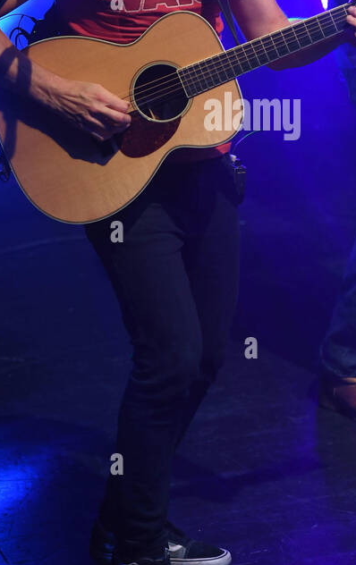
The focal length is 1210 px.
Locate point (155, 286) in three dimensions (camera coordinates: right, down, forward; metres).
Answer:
(-0.06, 0.01, 3.28)

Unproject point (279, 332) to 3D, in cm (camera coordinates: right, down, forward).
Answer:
(47, 23, 569)

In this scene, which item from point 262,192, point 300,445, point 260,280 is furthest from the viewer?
point 262,192

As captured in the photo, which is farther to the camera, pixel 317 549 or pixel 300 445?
pixel 300 445

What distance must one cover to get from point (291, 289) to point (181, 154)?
2950 millimetres

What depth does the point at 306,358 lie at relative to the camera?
17.6 feet

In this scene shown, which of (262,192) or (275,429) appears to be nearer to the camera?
(275,429)

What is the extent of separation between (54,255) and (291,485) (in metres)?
3.51

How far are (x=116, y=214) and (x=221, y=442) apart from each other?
1.48 meters

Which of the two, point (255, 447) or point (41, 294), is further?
point (41, 294)

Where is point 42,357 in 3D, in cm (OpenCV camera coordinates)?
(-61, 33, 561)

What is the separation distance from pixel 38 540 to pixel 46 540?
0.03 metres

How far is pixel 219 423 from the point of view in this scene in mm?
4739

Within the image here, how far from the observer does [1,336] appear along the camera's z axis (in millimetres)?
5924

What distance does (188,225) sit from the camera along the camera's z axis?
3446 millimetres

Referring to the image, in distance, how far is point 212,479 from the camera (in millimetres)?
4276

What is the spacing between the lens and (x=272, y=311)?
5.97 m

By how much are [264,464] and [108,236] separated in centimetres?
134

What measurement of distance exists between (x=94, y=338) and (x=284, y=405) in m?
1.29

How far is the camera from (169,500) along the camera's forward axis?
3990 mm

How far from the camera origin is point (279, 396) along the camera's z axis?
4.96 m

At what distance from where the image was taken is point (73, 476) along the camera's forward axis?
14.4ft

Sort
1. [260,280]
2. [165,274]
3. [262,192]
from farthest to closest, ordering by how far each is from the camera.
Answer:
[262,192] → [260,280] → [165,274]
